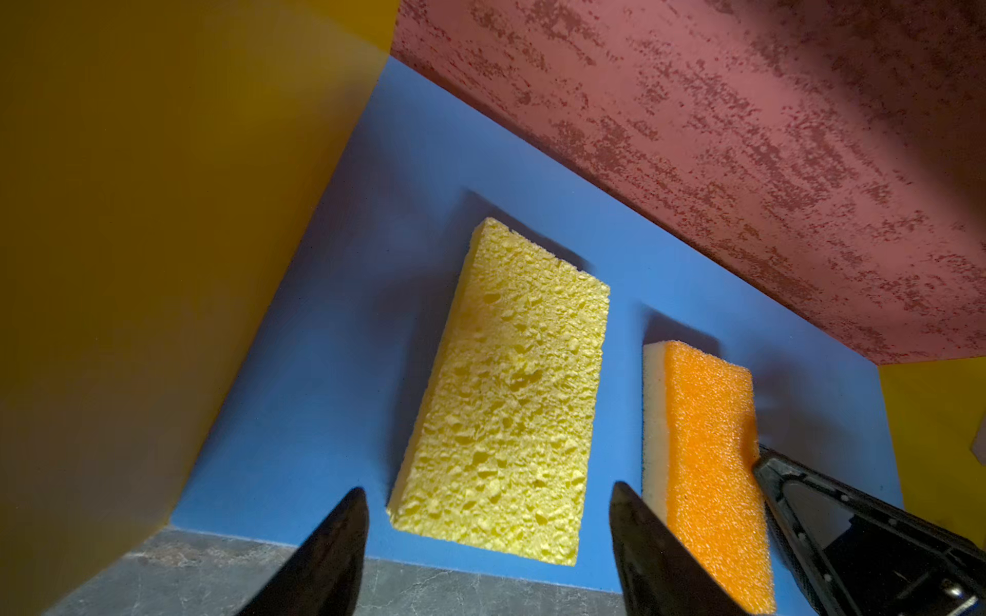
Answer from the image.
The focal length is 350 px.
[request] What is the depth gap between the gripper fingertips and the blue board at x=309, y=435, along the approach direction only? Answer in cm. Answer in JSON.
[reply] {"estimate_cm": 3}
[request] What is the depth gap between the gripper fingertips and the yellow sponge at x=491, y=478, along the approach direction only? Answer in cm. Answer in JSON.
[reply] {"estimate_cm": 3}
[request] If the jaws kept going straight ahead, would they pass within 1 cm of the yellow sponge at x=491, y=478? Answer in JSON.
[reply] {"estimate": false}
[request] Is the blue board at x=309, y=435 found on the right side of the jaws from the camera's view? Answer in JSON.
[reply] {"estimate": false}
